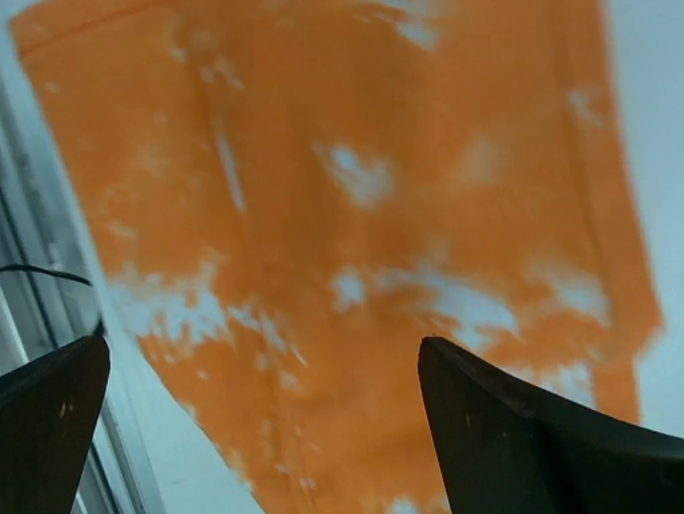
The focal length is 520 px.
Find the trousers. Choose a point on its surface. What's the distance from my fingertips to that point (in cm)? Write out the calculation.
Where the fingertips would meet: at (261, 347), depth ≈ 14.9 cm
Trousers: at (385, 229), depth ≈ 21.4 cm
Ahead = object depth - fingertip depth = 21.4 - 14.9 = 6.5 cm
Right of the fingertips ≈ 4.8 cm
Down from the fingertips ≈ -4.1 cm
Straight-line distance = √(ahead² + right² + down²) = √(6.5² + 4.8² + (-4.1)²) = 9.1 cm
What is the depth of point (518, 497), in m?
0.09
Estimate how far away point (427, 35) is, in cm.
18.6
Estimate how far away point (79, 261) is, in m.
0.24
